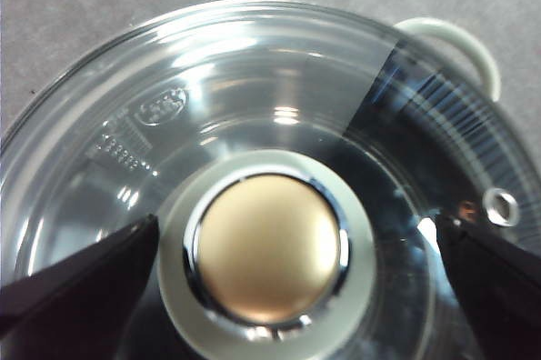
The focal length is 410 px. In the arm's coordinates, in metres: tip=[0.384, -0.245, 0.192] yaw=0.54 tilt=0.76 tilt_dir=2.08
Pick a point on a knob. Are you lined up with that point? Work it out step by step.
Knob: at (271, 247)
Going straight down, the gripper lands at: (297, 225)
Offset right in the picture ≈ -0.008 m
Offset up in the picture ≈ -0.010 m
Picture right, in the arm's axes = (cos(yaw), sin(yaw)) = (cos(0.54), sin(0.54)) = (0.858, 0.514)
Picture up, in the arm's axes = (-sin(yaw), cos(yaw)) = (-0.514, 0.858)
Move = offset right × picture right + offset up × picture up = -0.008 × (0.858, 0.514) + (-0.010) × (-0.514, 0.858) = (-0.002, -0.013) m
New position = tip + move = (0.384, -0.245) + (-0.002, -0.013) = (0.382, -0.258) m
Distance to move = √((-0.002)² + (-0.013)²) = 0.013 m
Lined up (within 0.02 m)? 0.013 < 0.02, so yes
